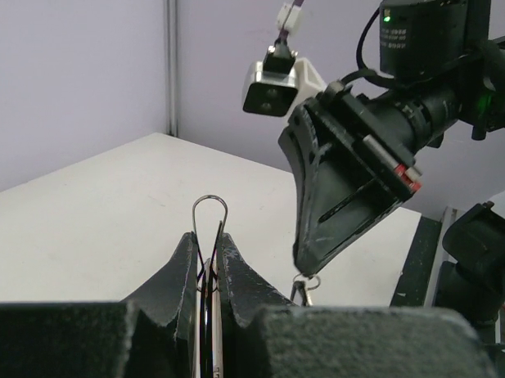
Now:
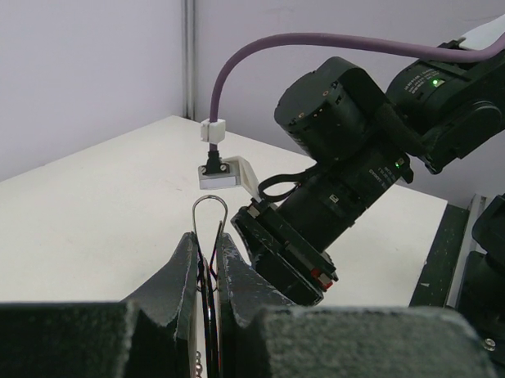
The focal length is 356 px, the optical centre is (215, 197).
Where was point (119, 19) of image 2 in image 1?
[103, 39]
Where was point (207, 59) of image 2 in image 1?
[189, 78]
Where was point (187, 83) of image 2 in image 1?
[170, 101]
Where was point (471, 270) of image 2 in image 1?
[444, 279]
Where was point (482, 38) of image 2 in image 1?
moved
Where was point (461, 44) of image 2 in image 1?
moved
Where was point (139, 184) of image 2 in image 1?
[123, 200]
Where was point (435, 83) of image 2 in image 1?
moved
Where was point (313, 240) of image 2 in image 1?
moved
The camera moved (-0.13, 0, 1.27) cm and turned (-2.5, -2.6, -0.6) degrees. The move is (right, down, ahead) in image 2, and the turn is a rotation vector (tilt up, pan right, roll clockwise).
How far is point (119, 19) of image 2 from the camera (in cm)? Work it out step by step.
Match in image 1: (103, 39)
Lens distortion: small
Without the rotation = (103, 39) rotated by (2.5, 2.6, 0.6) degrees = (120, 21)
Parallax in y = 21 − 19 = 2 px, too small to triangulate
Estimated depth ≈ 74.8 cm
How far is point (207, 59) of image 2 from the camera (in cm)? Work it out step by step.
Match in image 1: (189, 78)
Lens distortion: small
Without the rotation = (189, 78) rotated by (2.5, 2.6, 0.6) degrees = (206, 61)
Parallax in y = 61 − 59 = 2 px, too small to triangulate
Estimated depth ≈ 90.9 cm
